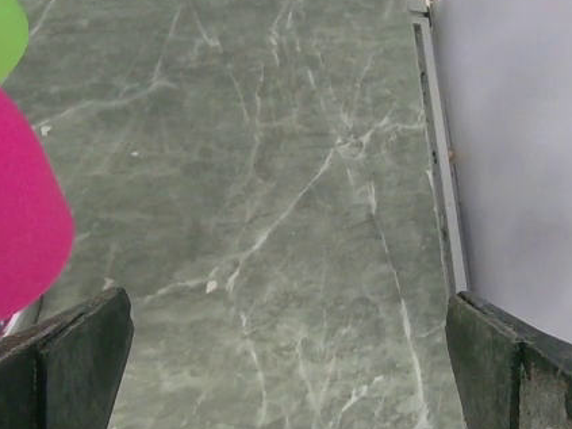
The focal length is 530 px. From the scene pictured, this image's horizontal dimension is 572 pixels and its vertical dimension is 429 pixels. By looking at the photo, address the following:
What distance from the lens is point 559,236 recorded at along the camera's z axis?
37.6 cm

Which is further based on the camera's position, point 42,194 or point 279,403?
point 279,403

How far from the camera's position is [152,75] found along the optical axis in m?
0.493

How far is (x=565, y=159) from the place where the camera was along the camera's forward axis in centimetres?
37.5

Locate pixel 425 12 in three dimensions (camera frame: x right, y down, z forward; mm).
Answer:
(158, -227, 602)

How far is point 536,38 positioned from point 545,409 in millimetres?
410

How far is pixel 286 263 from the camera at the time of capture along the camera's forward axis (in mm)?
433

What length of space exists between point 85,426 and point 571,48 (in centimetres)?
39.5

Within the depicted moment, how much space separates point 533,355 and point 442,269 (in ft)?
1.214

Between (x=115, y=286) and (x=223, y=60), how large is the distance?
0.774 ft

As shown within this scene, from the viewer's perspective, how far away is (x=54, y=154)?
447 millimetres

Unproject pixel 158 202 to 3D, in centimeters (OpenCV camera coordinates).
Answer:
(-10.4, -1.0, 44.1)

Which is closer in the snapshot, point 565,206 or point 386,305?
point 565,206

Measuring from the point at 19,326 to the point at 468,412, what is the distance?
13.45 inches

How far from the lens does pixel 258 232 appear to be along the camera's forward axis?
44.2 cm

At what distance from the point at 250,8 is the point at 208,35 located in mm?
56

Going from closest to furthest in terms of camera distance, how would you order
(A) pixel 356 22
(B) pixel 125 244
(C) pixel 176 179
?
(B) pixel 125 244 < (C) pixel 176 179 < (A) pixel 356 22

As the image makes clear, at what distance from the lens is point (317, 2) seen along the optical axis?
55.9 centimetres

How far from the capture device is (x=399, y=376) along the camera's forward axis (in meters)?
0.406

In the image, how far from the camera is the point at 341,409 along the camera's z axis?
39.0 cm

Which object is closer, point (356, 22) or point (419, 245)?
point (419, 245)

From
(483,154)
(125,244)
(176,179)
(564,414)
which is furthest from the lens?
(483,154)

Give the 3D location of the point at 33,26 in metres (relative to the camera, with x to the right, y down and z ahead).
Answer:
(-0.230, -0.171, 0.498)
